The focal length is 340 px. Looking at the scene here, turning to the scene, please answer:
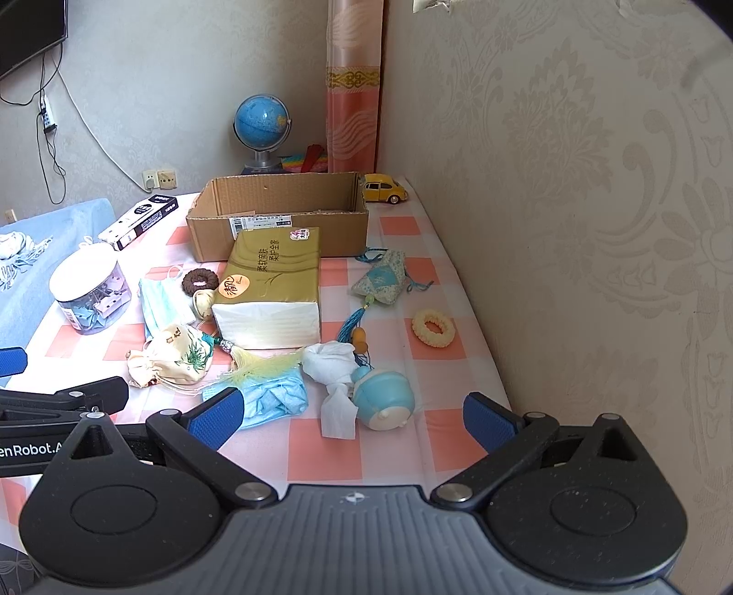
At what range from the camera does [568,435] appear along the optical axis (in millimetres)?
77

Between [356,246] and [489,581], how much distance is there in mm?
407

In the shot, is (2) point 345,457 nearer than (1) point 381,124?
Yes

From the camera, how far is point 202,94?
1.043 meters

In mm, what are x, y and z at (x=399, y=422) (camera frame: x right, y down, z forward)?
(32, 81, 247)

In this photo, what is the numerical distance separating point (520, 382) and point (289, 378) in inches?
8.10

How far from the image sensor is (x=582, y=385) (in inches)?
7.93

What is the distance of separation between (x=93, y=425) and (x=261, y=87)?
1388mm

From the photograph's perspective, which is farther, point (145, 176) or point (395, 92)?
point (145, 176)

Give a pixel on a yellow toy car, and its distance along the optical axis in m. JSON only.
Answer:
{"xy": [385, 190], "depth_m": 0.542}

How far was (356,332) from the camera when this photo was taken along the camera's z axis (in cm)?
32.6

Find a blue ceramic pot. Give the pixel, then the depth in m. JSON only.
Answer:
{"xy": [385, 401], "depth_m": 0.237}

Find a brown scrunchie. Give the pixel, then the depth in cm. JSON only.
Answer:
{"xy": [200, 279], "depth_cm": 38.5}

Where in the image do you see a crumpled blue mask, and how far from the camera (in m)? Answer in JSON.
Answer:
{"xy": [270, 396], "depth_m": 0.250}

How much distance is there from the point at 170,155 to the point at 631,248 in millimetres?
1556

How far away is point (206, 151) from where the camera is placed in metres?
1.216

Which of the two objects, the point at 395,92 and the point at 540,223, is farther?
the point at 395,92

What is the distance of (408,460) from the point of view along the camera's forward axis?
0.242 m

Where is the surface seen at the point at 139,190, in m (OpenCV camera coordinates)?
(-1.003, -0.577, 1.270)

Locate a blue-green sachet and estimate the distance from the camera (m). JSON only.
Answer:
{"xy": [383, 279], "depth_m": 0.366}

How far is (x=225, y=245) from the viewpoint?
39.8 cm

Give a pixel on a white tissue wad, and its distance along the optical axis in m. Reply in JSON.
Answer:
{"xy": [332, 364], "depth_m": 0.269}

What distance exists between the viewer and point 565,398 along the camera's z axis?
0.220 m
